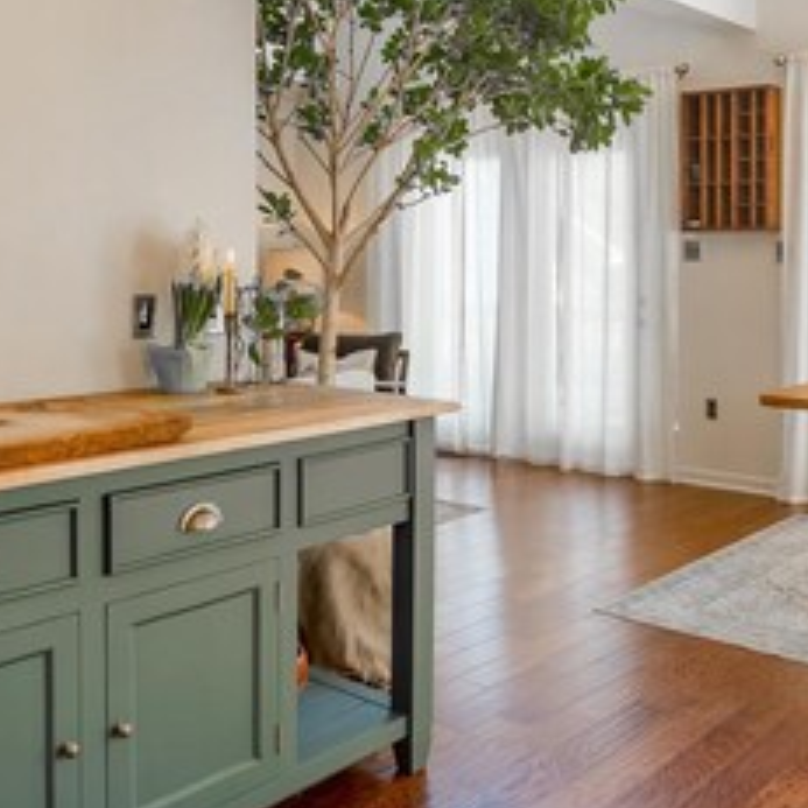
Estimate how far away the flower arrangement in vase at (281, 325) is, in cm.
297.9
